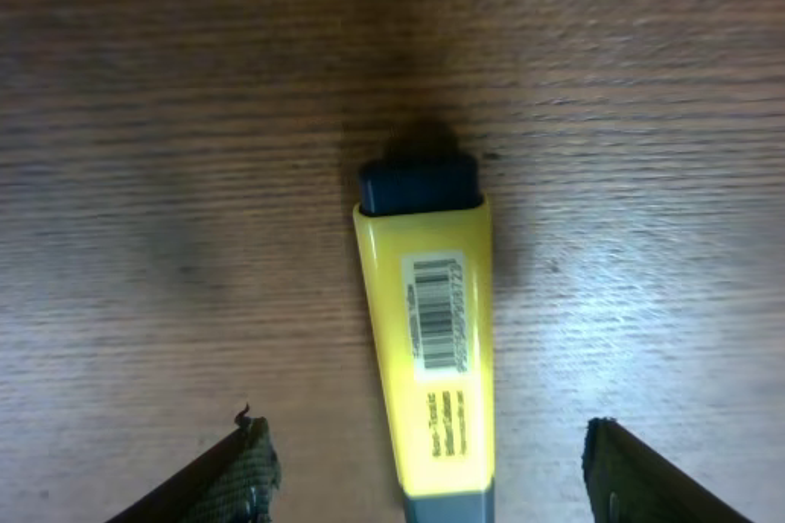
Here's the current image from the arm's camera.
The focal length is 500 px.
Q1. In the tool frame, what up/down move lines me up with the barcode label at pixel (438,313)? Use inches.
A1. Up: 0.8 inches.

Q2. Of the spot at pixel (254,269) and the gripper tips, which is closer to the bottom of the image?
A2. The gripper tips.

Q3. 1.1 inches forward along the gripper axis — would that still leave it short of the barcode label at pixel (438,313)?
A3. No.

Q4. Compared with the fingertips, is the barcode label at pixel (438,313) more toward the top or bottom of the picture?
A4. Top.

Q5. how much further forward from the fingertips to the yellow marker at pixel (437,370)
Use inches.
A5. 0.6 inches.

